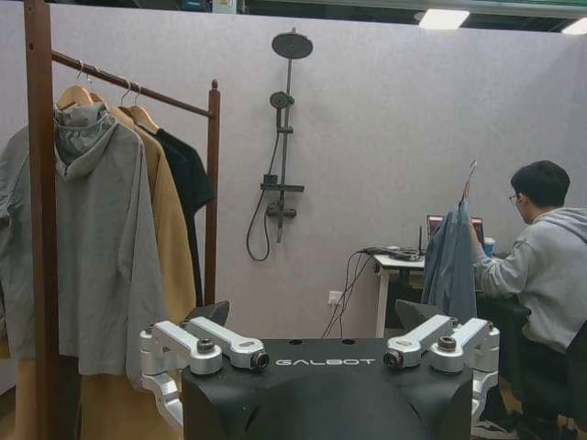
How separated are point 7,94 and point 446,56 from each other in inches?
111.76

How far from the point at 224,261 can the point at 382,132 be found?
52.88 inches

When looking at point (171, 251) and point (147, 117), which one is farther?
point (147, 117)

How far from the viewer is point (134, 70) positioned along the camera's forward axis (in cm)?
230.6

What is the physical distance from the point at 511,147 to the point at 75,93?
2.440 m

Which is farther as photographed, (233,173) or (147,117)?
(233,173)

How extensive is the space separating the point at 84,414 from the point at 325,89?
2071 millimetres

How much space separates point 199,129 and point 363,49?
1169mm

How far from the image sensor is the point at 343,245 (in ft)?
7.911

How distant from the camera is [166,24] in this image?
2275 millimetres

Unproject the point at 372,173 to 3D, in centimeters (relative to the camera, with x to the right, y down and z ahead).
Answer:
(50.6, -33.7, 236.3)

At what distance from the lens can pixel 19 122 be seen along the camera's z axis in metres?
2.321

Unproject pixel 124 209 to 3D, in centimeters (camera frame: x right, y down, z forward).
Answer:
(-43.1, -4.0, 90.5)

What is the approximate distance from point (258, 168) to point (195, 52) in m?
0.833

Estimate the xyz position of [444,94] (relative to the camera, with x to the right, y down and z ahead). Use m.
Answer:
(0.958, -0.840, 2.309)

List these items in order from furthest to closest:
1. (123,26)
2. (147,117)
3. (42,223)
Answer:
1. (123,26)
2. (147,117)
3. (42,223)

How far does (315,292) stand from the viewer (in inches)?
96.25

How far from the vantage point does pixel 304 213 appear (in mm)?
2392

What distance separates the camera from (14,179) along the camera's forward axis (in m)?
0.959

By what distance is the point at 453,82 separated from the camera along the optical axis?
2.301 m

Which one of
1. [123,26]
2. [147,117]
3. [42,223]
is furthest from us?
[123,26]

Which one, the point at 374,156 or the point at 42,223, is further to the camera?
the point at 374,156

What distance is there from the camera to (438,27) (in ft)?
7.251
